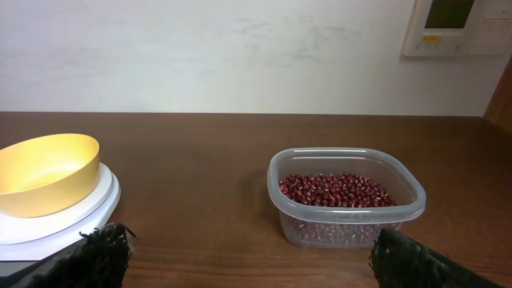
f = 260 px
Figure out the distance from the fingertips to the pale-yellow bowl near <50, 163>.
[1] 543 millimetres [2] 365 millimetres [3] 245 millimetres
[2] 365 millimetres
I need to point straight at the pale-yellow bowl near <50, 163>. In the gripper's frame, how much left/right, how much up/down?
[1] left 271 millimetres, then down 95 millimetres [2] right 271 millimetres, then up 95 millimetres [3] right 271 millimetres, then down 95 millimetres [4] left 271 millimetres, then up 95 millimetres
[1] left 271 millimetres, then down 95 millimetres
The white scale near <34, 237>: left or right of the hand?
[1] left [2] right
[1] left
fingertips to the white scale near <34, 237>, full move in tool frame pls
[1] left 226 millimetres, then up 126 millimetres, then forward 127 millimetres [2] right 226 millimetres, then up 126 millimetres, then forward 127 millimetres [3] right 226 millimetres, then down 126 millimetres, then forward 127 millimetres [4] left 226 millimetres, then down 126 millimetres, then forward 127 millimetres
[4] left 226 millimetres, then down 126 millimetres, then forward 127 millimetres
